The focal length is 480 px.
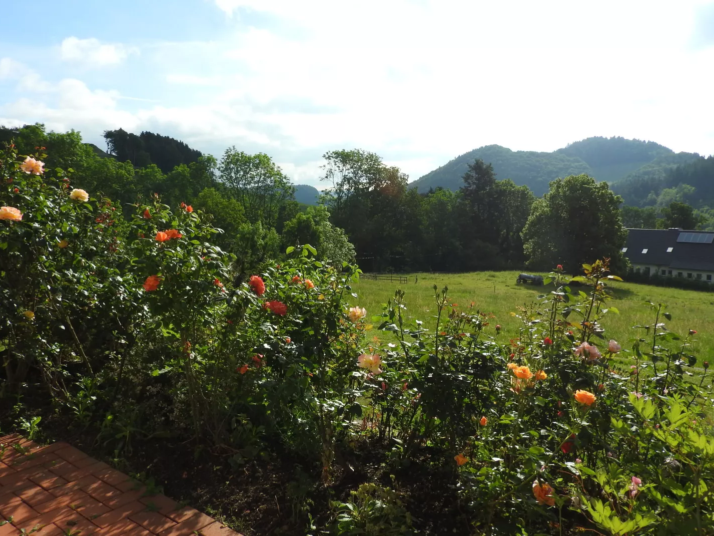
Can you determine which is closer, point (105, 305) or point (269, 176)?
point (105, 305)

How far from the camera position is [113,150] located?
185ft

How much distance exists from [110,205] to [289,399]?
3.51 metres

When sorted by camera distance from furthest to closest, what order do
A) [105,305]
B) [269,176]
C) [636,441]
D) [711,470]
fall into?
[269,176] > [105,305] > [636,441] > [711,470]

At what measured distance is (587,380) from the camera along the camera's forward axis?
2.45m

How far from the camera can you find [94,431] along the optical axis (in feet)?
11.1

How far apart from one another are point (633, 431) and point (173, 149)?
66303mm

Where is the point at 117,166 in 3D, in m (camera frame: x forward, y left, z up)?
(39.30, 19.82, 8.37)

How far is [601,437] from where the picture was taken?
236cm

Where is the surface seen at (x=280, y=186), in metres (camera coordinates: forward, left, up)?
(38.69, 6.20, 6.60)

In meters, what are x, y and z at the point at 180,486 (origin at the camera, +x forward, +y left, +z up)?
(2.77, 1.03, -1.27)

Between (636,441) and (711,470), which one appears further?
(636,441)

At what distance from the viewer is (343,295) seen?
3.03 m

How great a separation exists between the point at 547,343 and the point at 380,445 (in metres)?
1.25

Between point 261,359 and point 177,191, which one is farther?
point 177,191

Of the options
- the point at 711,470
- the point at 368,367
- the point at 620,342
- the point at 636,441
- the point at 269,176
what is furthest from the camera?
the point at 269,176

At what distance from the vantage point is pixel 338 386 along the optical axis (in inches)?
114

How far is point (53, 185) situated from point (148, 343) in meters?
2.04

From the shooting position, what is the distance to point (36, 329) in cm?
369

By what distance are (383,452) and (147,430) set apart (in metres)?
1.65

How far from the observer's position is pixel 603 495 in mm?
2289

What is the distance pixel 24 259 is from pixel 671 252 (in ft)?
158

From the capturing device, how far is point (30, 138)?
33.5 meters
